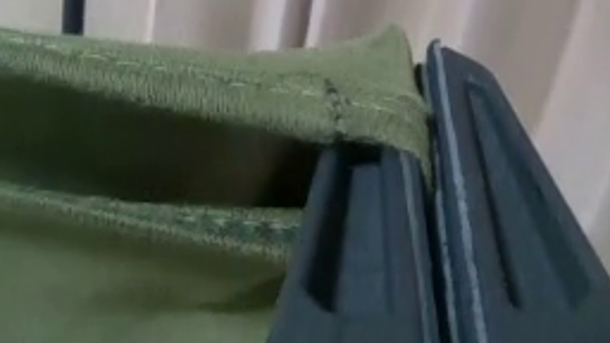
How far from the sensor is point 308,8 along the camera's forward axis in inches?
32.35

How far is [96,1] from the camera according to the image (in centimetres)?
99.5

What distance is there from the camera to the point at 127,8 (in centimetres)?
95.9

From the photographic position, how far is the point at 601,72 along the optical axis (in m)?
0.69
